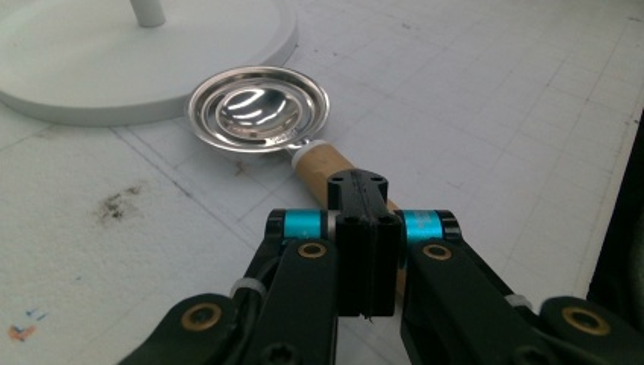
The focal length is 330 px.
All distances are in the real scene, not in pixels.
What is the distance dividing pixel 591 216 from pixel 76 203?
0.752ft

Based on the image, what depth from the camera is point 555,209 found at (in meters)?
0.148

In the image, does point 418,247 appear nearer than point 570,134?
Yes

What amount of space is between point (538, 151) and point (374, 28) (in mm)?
156

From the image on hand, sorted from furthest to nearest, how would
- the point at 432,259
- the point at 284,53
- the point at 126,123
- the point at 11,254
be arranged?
the point at 284,53 → the point at 126,123 → the point at 11,254 → the point at 432,259

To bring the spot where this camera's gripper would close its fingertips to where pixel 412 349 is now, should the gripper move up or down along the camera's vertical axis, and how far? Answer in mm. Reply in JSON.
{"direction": "down", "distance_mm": 28}

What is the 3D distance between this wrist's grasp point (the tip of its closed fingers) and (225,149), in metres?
0.072

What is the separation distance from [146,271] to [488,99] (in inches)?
8.04

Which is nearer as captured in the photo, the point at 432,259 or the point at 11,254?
the point at 432,259

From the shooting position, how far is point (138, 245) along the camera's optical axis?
0.132 m

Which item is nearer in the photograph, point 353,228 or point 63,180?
point 353,228

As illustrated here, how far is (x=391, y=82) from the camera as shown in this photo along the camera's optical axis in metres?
0.212

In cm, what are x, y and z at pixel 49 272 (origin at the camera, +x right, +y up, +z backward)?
(-10.3, -3.4, -12.4)

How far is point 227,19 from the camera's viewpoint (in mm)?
247

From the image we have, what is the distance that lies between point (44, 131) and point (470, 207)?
221 millimetres

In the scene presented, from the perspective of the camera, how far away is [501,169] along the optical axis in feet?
0.536

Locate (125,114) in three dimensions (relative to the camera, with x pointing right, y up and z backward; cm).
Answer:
(-10.6, 3.6, -17.6)

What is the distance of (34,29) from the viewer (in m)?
0.228

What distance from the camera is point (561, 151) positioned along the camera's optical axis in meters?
0.173

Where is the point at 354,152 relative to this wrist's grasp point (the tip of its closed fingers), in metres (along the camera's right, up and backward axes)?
(0.007, 0.023, -0.056)

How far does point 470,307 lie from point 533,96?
0.200 metres

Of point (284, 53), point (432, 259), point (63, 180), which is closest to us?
point (432, 259)

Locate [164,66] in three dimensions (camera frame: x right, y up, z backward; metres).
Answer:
(-0.097, 0.071, -0.201)

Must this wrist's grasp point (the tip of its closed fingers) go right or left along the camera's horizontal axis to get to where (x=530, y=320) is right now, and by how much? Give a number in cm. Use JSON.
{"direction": "right", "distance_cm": 2.7}

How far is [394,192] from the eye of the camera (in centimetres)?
15.3

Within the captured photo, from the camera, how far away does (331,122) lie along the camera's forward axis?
0.184 meters

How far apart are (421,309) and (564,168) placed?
5.78 inches
